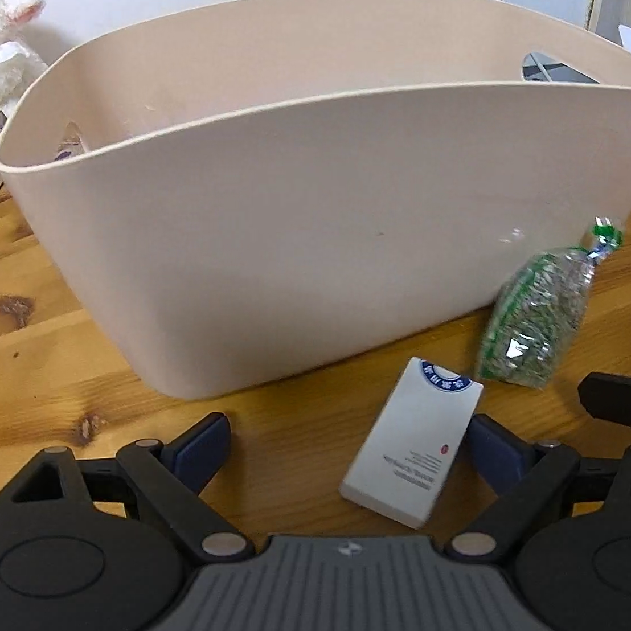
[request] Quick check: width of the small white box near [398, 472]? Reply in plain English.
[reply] The small white box near [398, 472] is approximately 3.1 cm in width.
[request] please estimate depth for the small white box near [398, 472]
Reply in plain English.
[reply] From the viewpoint of this photo, the small white box near [398, 472] is 13.8 cm away.
